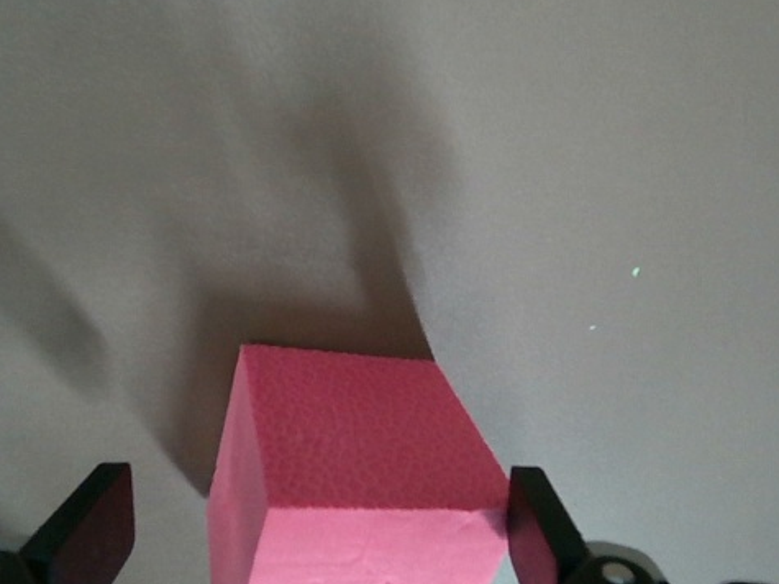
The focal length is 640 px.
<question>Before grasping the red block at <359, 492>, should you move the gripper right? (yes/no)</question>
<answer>yes</answer>
